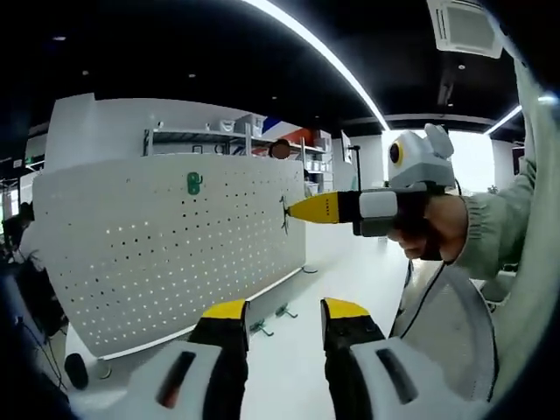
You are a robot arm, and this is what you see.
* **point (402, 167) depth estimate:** 0.157 metres
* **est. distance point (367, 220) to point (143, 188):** 0.328 metres
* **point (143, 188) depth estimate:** 0.247 metres
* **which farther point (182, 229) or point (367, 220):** point (182, 229)
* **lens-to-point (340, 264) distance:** 0.638 metres
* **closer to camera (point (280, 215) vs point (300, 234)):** point (280, 215)
